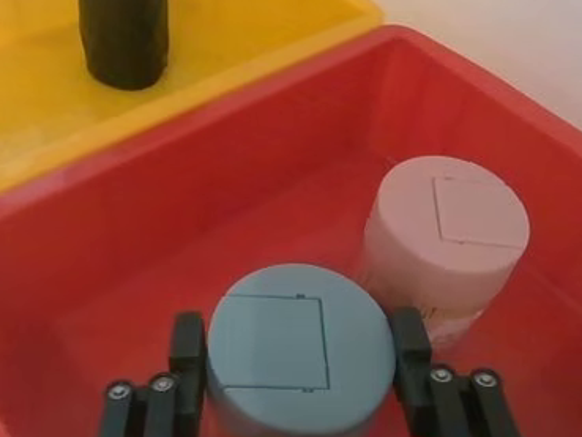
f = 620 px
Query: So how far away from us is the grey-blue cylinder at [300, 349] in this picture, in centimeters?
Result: 16.7 cm
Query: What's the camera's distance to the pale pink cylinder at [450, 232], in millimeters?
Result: 195 mm
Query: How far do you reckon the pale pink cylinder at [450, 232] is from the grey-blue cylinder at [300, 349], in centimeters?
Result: 6.3 cm
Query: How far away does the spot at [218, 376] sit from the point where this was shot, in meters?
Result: 0.161 m
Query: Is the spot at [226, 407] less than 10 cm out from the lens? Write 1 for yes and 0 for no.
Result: 0
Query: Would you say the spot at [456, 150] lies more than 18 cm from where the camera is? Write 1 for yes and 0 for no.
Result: 1
